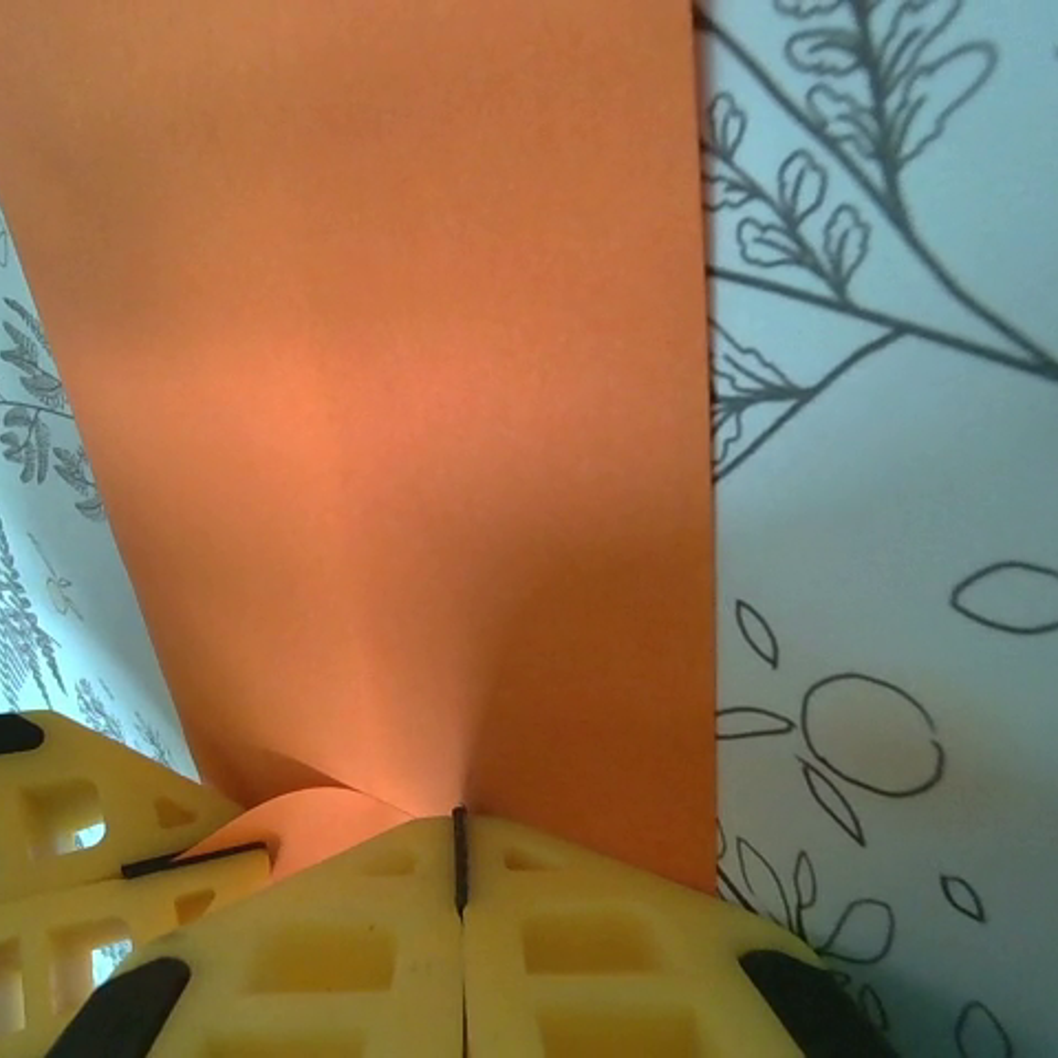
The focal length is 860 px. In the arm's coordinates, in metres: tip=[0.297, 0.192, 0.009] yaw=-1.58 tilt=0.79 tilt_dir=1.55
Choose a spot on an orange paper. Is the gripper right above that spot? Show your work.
Orange paper: pixel (364, 258)
Where the gripper would land: (472, 848)
Error right in the image ~ -0.010 m
Error up in the image ~ 0.062 m
Image right, in the arm's axes = (cos(yaw), sin(yaw)) = (cos(-1.58), sin(-1.58)) = (-0.009, -1.000)
Image up, in the arm's axes = (-sin(yaw), cos(yaw)) = (1.000, -0.009)
Move = error right * image right + error up * image up = -0.010 * (-0.009, -1.000) + 0.062 * (1.000, -0.009) = (0.062, 0.009) m
Target = tip + move = (0.297, 0.192) + (0.062, 0.009) = (0.359, 0.201) m
Distance to move = sqrt(0.062**2 + 0.009**2) = 0.063 m
Lined up (within 0.02 m)? 0.063 >= 0.02, so no
